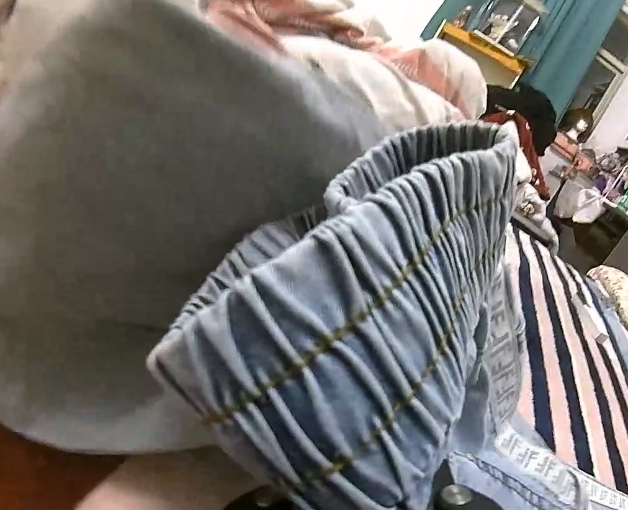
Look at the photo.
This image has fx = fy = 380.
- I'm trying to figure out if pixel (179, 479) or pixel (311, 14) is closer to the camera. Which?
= pixel (179, 479)
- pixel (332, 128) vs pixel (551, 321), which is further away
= pixel (551, 321)
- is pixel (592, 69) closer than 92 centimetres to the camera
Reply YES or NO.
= NO.
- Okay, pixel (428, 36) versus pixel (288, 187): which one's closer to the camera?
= pixel (288, 187)
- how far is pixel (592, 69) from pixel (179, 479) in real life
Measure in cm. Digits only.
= 323.1
